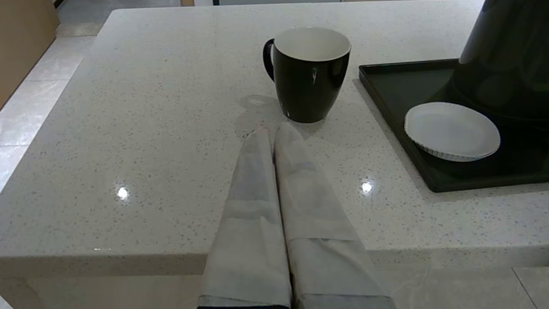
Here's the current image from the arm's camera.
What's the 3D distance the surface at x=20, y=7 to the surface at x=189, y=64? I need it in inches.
Measured point to point, the surface at x=20, y=7 and the surface at x=189, y=64 are 85.4 inches apart.
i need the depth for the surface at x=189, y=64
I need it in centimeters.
Relative to the camera, the surface at x=189, y=64 sits at a depth of 59.5 centimeters.
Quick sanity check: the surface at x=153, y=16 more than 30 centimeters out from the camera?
yes
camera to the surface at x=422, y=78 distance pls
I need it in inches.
In this image, the depth of the surface at x=422, y=78 is roughly 22.5 inches.
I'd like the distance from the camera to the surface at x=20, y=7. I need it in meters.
From the viewpoint of this photo, the surface at x=20, y=7 is 2.104 meters away.
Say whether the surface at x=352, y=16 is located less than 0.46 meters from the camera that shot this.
no
